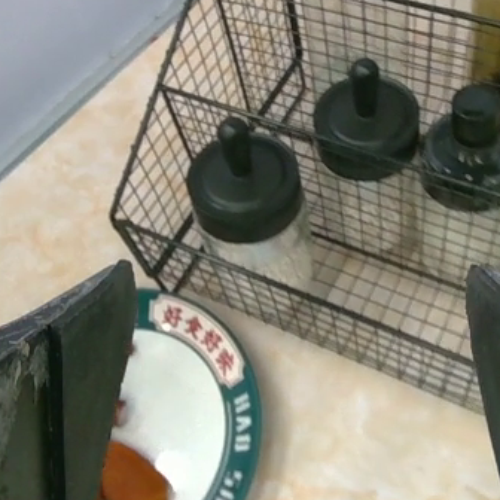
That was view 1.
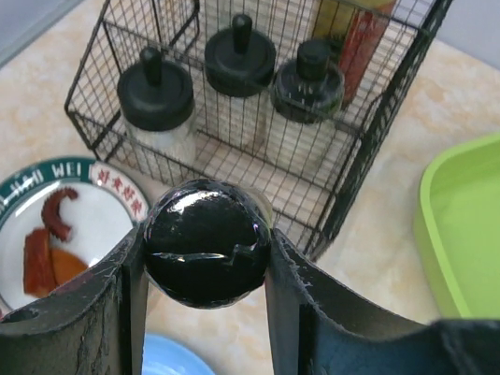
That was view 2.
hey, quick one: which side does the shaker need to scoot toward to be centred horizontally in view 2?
right
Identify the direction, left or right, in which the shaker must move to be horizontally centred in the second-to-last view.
left
